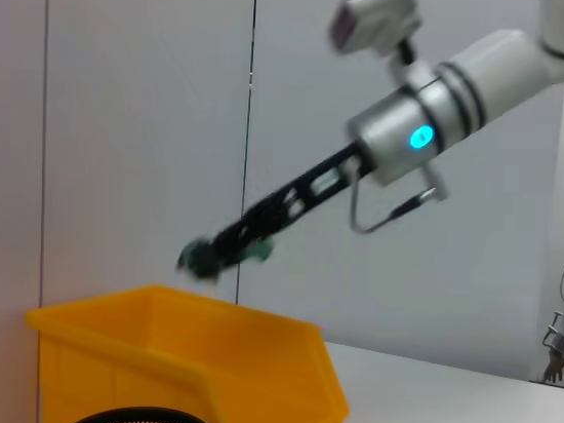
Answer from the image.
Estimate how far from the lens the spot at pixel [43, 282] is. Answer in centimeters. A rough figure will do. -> 53
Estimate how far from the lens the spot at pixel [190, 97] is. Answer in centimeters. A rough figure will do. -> 73
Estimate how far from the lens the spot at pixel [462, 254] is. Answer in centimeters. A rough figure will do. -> 80
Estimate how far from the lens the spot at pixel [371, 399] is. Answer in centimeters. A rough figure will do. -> 67
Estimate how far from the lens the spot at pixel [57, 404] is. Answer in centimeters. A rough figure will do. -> 49
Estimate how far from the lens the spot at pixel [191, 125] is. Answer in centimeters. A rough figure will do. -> 74
